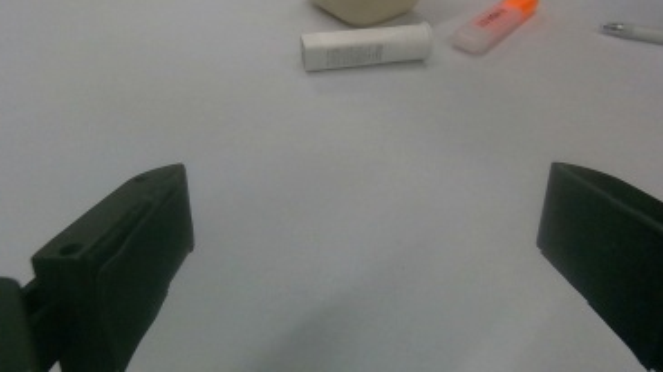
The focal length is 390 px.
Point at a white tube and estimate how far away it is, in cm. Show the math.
Position in the image: (360, 47)
Opposite edges: (302, 53), (430, 41)
Size in pixels = √((430 − 302)² + (53 − 41)²) = 129 px
Real size ≈ 8.8 cm
Depth = focal length × real size / size in pixels = 390 × 8.8 / 129 = 26.6 cm
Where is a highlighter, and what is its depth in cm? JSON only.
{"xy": [503, 17], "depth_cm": 31.2}
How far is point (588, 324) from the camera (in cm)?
15.0
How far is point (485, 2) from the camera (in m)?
0.362
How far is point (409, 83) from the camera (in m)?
0.261
